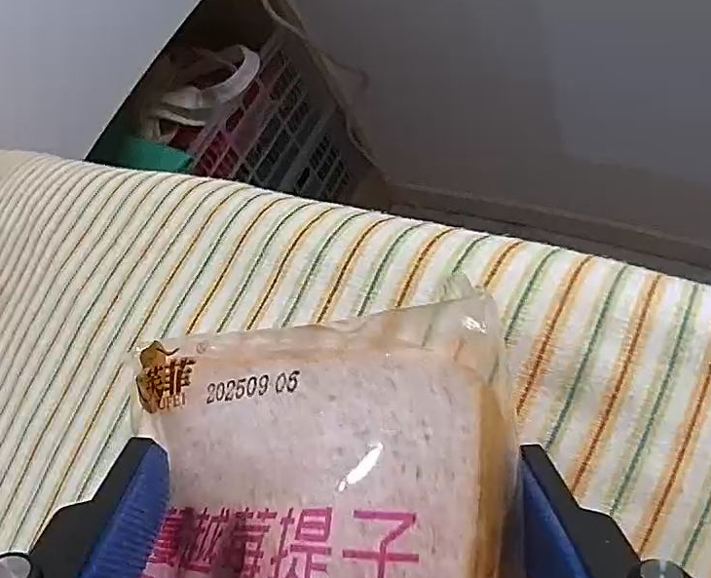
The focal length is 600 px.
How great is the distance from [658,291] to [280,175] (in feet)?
2.34

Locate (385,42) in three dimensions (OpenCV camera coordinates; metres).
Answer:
(0.039, -0.304, 0.699)

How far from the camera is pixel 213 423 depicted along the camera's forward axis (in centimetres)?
11.2

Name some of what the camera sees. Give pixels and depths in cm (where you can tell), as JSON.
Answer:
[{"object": "clear-wrapped toast bread pack", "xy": [325, 559]}, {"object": "pink basket", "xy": [272, 121], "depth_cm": 74.7}]

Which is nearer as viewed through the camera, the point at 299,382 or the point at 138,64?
the point at 299,382

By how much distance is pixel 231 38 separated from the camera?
27.27 inches

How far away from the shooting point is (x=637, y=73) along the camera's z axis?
1.871 ft

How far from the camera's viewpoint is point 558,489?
95mm

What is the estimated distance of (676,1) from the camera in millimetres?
462

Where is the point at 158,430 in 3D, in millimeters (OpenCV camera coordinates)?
(-41, 30, 119)

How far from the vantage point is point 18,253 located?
22.8 centimetres

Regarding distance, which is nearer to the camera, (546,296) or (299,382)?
(299,382)

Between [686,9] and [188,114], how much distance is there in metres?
0.54

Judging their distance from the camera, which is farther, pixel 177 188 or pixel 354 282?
pixel 177 188

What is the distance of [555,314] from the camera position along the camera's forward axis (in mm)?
131

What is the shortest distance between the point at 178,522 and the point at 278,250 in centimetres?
8.7

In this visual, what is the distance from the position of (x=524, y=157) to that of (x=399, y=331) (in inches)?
29.01

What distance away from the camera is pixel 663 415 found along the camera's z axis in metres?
0.11
